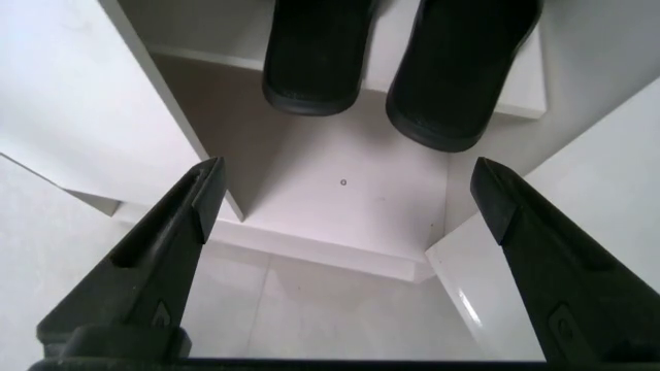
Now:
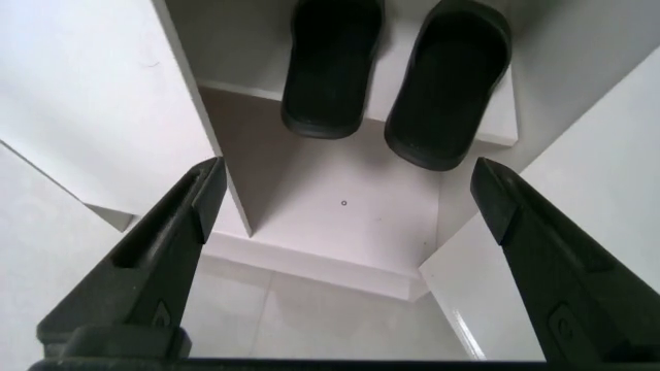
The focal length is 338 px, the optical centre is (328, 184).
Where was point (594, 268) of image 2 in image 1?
on the gripper
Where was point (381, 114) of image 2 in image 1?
[381, 84]
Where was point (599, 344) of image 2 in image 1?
on the gripper
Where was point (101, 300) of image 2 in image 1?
on the gripper
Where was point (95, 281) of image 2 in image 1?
on the gripper
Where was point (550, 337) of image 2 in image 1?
on the gripper
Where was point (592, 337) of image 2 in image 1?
on the gripper
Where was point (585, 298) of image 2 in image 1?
on the gripper
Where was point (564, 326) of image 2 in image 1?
on the gripper
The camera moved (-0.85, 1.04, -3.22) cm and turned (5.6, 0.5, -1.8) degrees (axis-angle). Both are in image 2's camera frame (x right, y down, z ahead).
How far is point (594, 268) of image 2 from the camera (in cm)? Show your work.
Same point in image 1: it moves with the camera, so can't triangulate
Estimated depth ~ 7.8 cm
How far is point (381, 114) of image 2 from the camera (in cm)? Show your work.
Same point in image 1: (381, 84)
Lens distortion: small
Without the rotation = (381, 84) rotated by (-5.6, -0.5, 1.8) degrees = (379, 121)
Parallax in y = 121 - 114 = 7 px, too small to triangulate
Estimated depth ~ 29.7 cm
